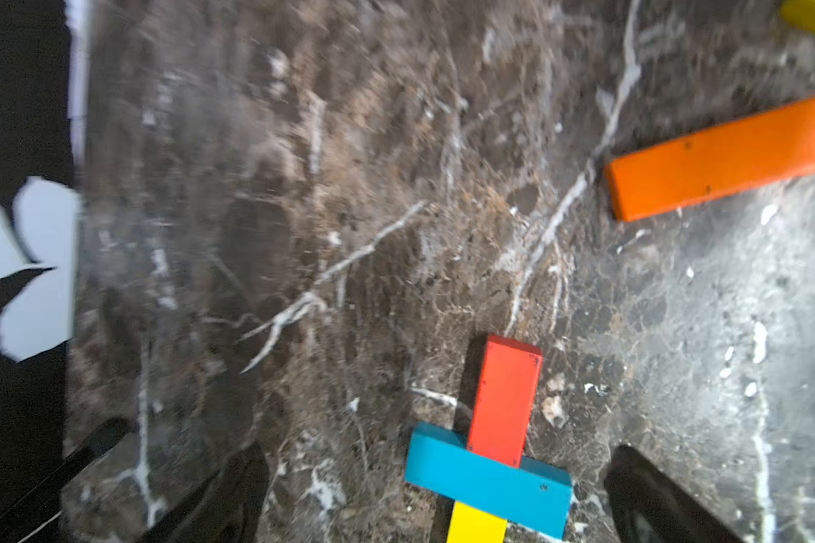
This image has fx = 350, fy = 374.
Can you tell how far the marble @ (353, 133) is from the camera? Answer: 21.2cm
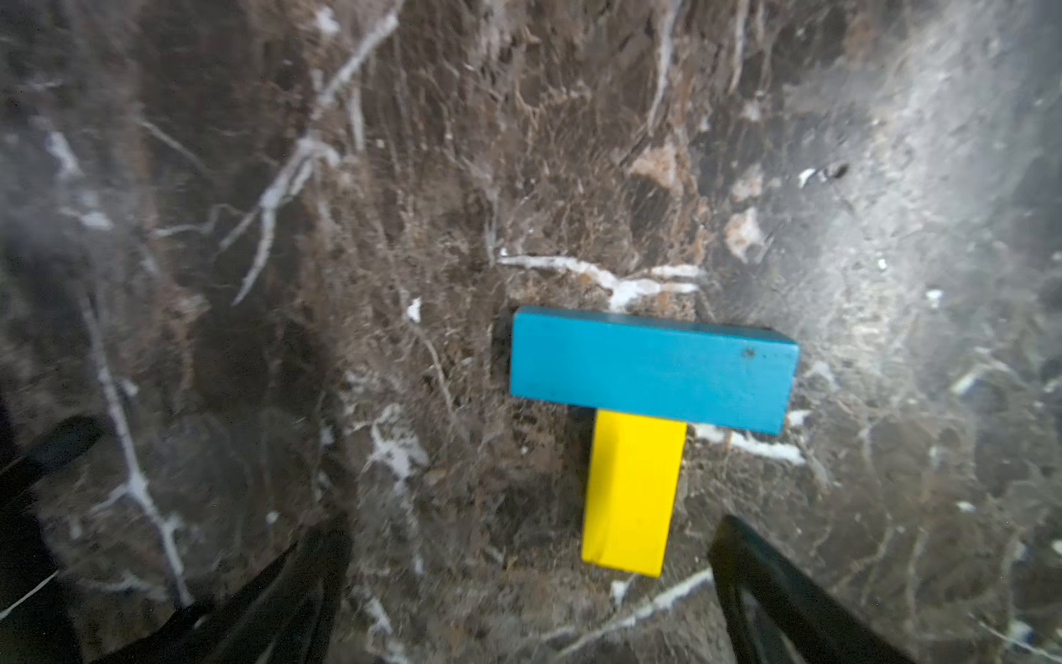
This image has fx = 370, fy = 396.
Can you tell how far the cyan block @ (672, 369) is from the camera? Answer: 12.2cm
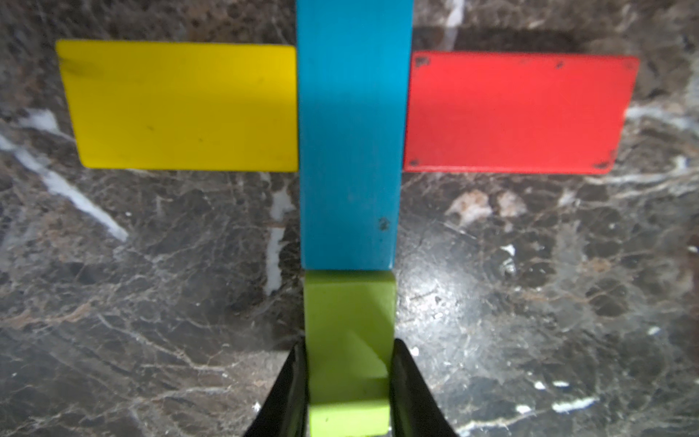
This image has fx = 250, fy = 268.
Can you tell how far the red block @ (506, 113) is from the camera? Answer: 6.7cm
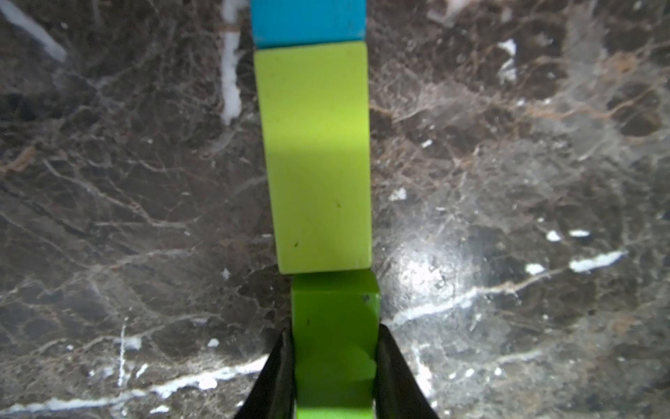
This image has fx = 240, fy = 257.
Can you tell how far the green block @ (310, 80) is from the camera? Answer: 6.2cm
